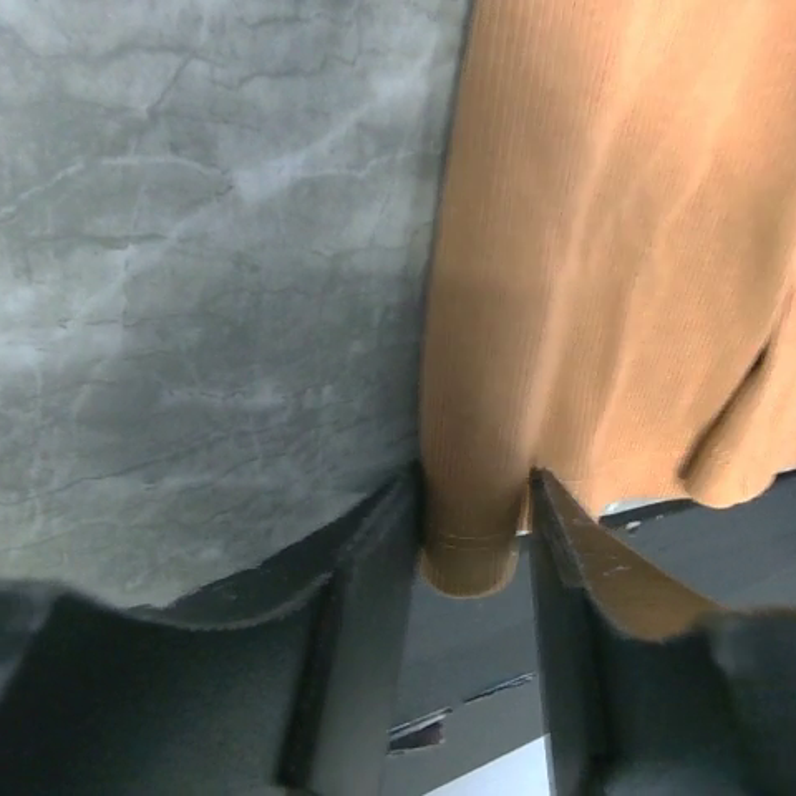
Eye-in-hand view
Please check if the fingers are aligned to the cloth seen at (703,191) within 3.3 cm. no
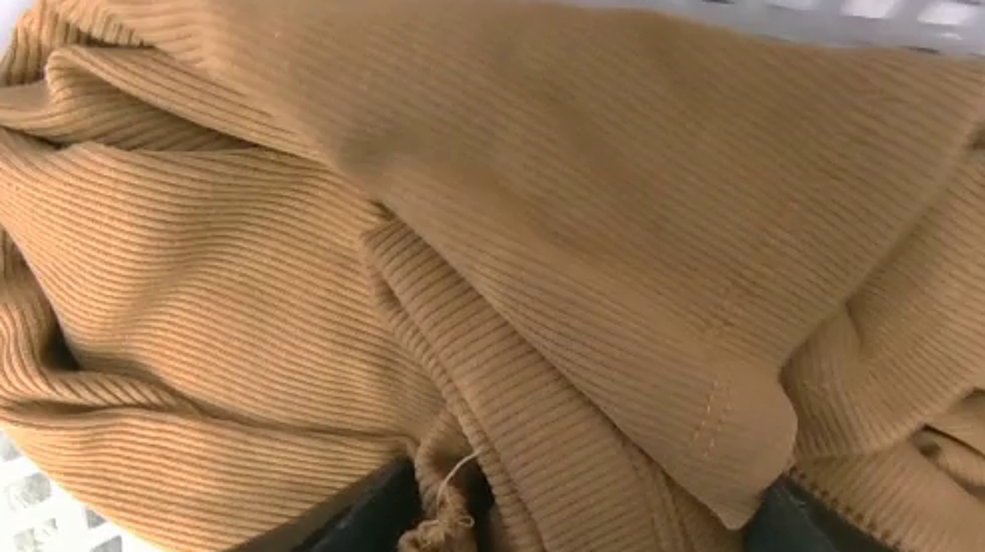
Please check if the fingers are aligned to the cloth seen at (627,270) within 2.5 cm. no
